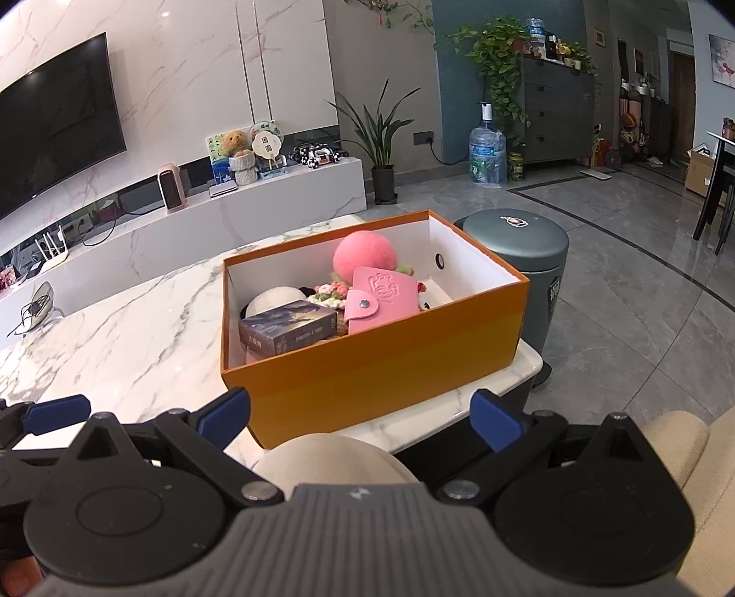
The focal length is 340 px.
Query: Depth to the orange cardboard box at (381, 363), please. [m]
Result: About 0.305 m
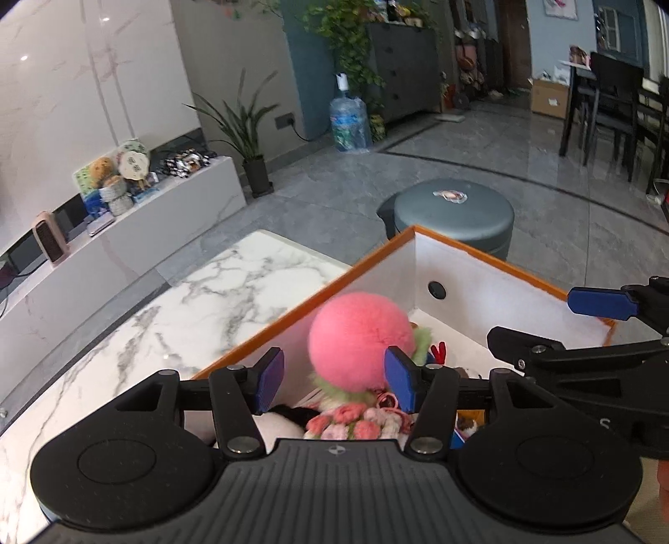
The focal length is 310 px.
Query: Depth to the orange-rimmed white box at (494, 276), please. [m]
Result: About 0.255 m
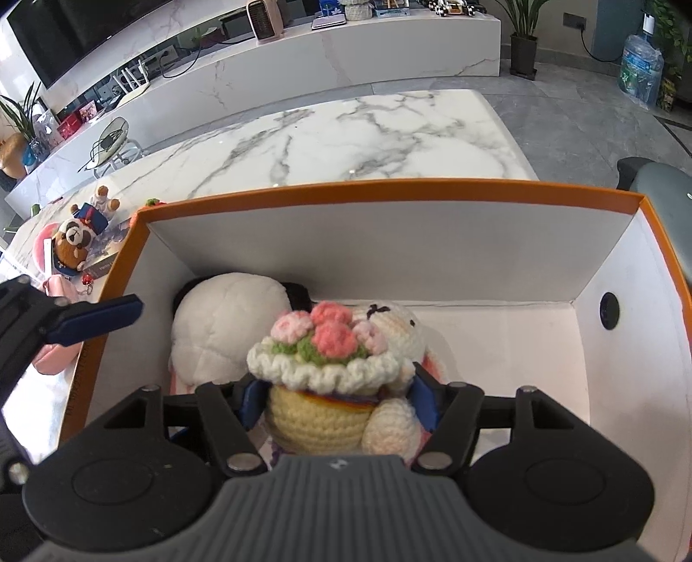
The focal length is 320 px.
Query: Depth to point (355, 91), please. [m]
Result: About 1.231 m
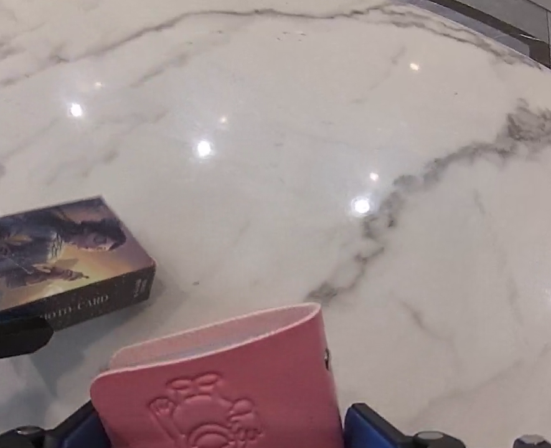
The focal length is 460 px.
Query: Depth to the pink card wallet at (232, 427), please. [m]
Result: About 0.109 m
